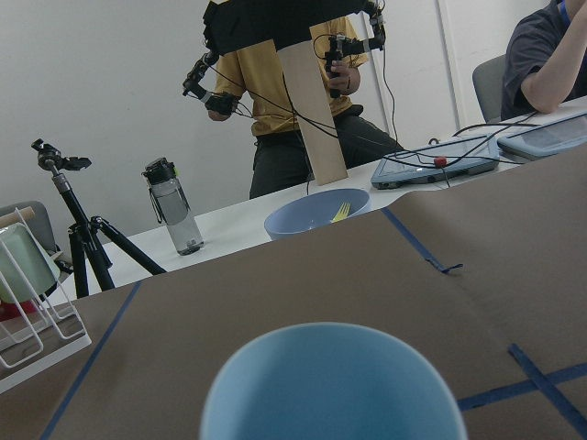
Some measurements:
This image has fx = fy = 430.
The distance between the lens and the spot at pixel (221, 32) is 111 centimeters.
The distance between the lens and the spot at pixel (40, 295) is 54 centimeters.
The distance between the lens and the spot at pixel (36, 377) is 49 centimeters.
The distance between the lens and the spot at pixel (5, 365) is 51 centimeters.
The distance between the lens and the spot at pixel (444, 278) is 43 centimeters.
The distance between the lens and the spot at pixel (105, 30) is 220 centimeters.
